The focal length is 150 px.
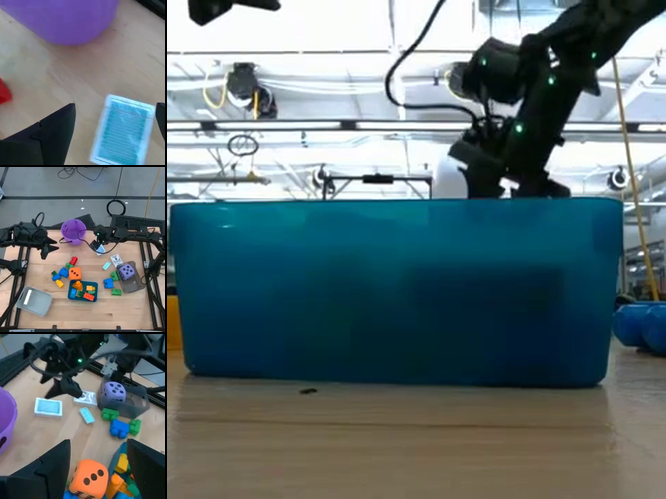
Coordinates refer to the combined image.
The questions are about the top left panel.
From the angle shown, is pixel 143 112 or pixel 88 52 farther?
pixel 88 52

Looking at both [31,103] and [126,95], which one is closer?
[126,95]

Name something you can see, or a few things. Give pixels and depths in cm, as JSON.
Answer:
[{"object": "white-and-blue card", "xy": [124, 128], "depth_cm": 18.8}]

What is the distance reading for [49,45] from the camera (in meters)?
0.26

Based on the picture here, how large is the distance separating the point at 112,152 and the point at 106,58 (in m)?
0.14

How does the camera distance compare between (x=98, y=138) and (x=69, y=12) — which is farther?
(x=98, y=138)

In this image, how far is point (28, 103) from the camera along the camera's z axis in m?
0.24

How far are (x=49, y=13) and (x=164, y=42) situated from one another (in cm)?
17.5

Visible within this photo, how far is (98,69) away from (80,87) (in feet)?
0.13

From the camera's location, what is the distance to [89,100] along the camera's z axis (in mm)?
221

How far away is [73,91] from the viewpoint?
0.752ft

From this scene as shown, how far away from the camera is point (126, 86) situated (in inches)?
8.42

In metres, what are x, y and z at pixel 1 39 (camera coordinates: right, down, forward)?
(-0.140, -0.075, 0.276)

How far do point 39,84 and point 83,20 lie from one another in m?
0.13

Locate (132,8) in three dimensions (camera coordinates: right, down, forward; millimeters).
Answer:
(84, -125, 239)

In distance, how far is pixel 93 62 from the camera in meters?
0.23

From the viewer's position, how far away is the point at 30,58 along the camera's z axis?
25.6 centimetres

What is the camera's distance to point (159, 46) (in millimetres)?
216
